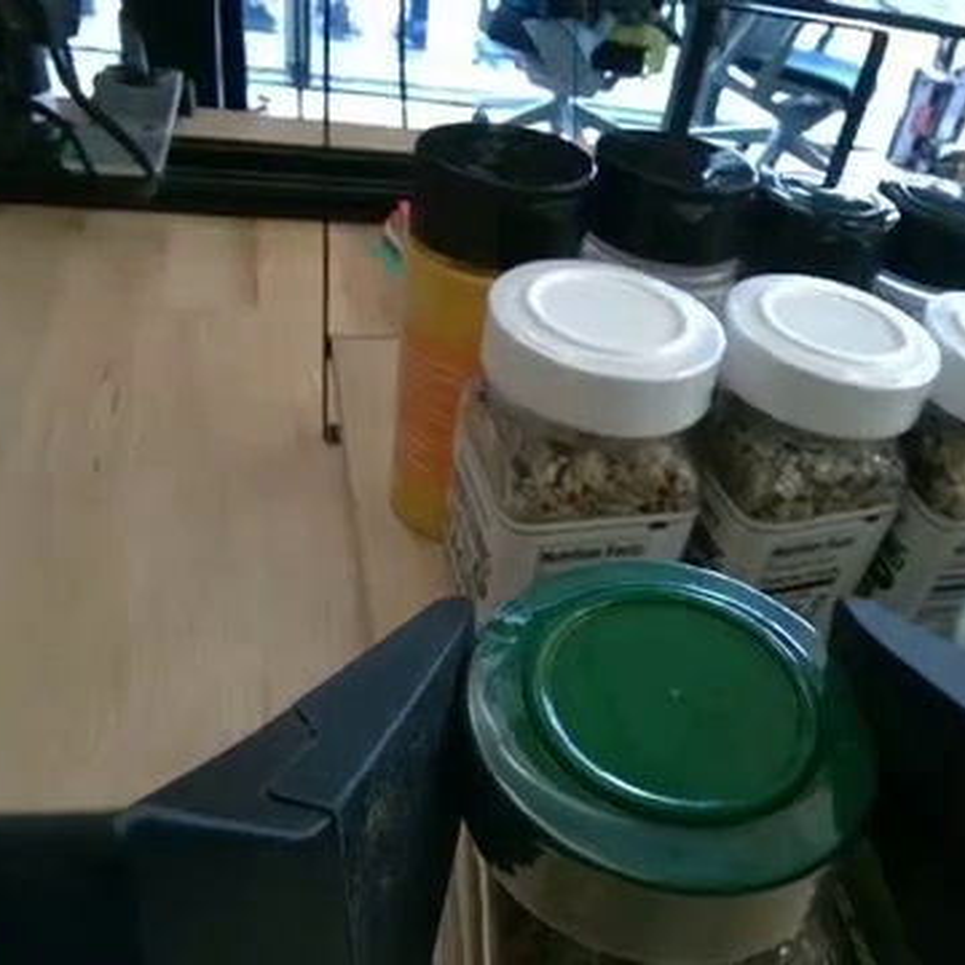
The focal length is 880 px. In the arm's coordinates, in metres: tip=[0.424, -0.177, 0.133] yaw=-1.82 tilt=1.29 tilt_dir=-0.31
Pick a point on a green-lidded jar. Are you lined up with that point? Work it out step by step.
Green-lidded jar: pixel (644, 703)
Where the gripper would land if lowered straight down: (657, 635)
Error right in the picture ≈ -0.005 m
Error up in the picture ≈ -0.018 m
Picture right, in the arm's axes = (cos(yaw), sin(yaw)) = (cos(-1.82), sin(-1.82)) = (-0.247, -0.969)
Picture up, in the arm's axes = (-sin(yaw), cos(yaw)) = (0.969, -0.247)
Move = error right · picture right + error up · picture up = -0.005 · (-0.247, -0.969) + (-0.018) · (0.969, -0.247) = (-0.016, 0.009) m
Goal = tip + move = (0.424, -0.177) + (-0.016, 0.009) = (0.408, -0.168) m
Length of the move = √((-0.016)² + 0.009²) = 0.018 m
Lined up (within 0.02 m)? 0.018 < 0.02, so yes
